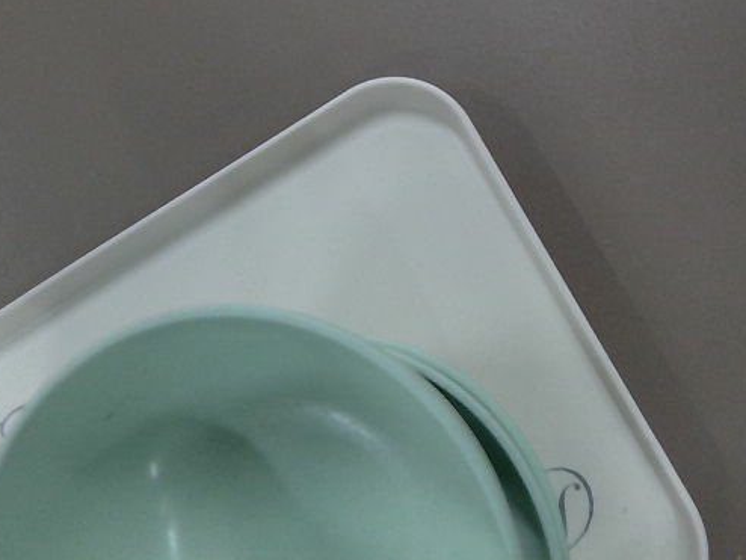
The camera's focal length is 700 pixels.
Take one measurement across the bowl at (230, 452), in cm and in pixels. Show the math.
Physical size ~ 13.5 cm
Opposite edges: (3, 452), (483, 452)
Size in pixels = 483 - 3 = 480 px
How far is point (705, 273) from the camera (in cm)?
24.8
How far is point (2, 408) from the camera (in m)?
0.296
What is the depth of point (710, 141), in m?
0.252
